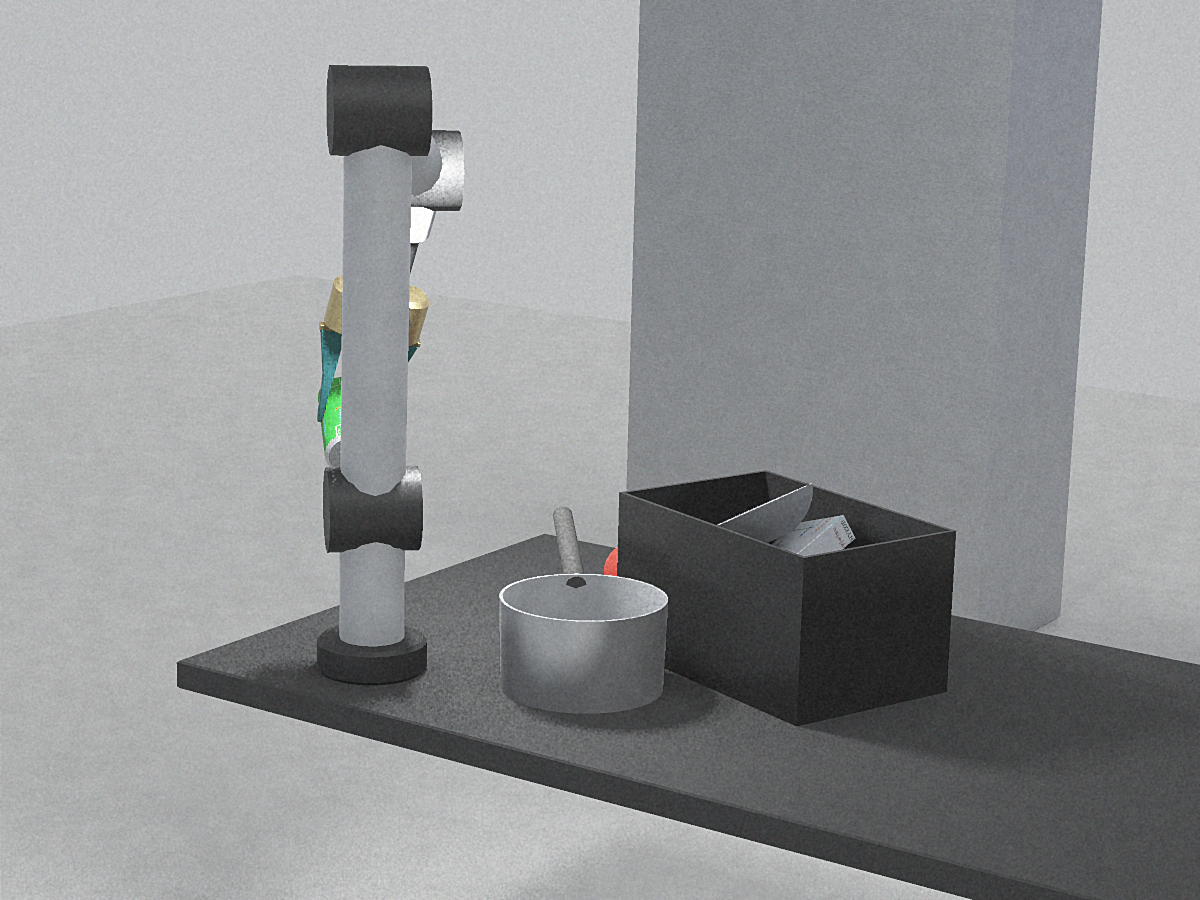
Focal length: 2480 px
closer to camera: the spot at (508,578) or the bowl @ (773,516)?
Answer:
the bowl @ (773,516)
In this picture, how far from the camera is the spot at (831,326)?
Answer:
roughly 4.66 m
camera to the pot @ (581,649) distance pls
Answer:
roughly 2.42 m
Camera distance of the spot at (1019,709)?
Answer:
roughly 2.48 m
